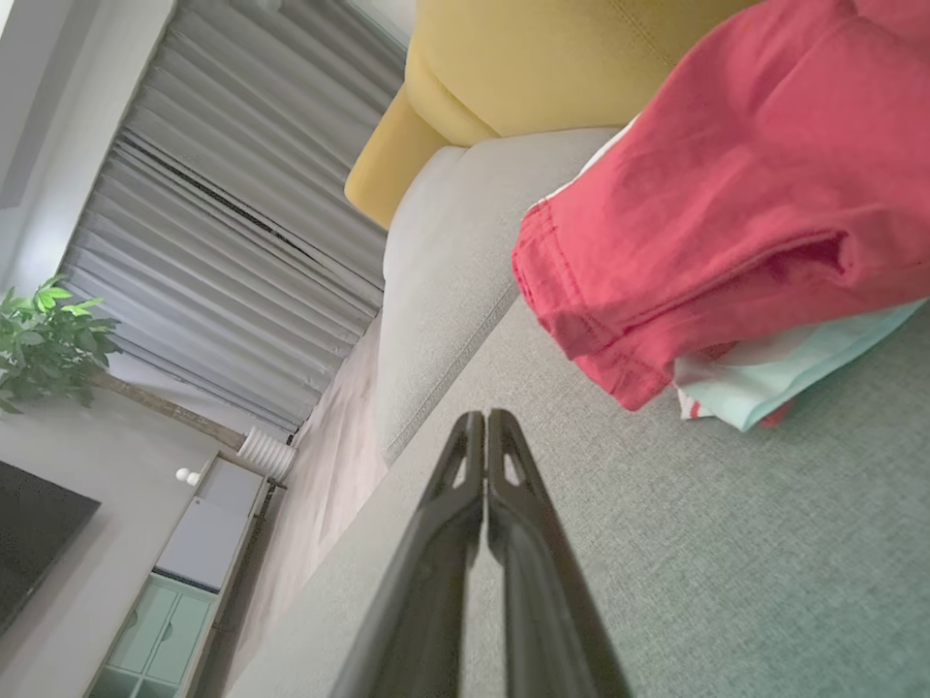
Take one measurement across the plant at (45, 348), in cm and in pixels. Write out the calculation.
Real size ≈ 67.2 cm
Endpoints: (39, 287), (51, 396)
Size in the image = √((51 − 39)² + (396 − 287)²) = 110 px
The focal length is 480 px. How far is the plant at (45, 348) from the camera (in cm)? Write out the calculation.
Depth = focal length × real size / size in the image = 480 × 67.2 / 110 = 293.2 cm
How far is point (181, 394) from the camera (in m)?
3.614
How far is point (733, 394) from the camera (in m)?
0.152
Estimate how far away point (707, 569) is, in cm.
15.2
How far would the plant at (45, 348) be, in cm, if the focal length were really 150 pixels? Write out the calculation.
Depth = focal length × real size / size in the image = 150 × 67.2 / 110 = 91.6 cm
